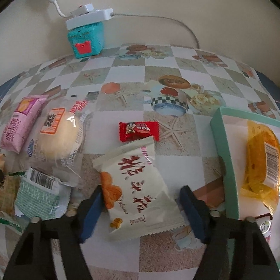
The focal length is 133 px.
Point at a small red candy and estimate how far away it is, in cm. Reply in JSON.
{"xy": [139, 131], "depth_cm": 13.4}
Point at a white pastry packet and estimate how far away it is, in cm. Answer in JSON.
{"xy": [137, 191], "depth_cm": 10.4}
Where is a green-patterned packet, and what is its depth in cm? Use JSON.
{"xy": [38, 193], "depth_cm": 9.3}
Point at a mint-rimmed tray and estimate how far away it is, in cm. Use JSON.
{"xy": [223, 151], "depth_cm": 12.2}
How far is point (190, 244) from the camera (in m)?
0.099
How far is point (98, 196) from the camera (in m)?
0.099
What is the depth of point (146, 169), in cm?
11.2
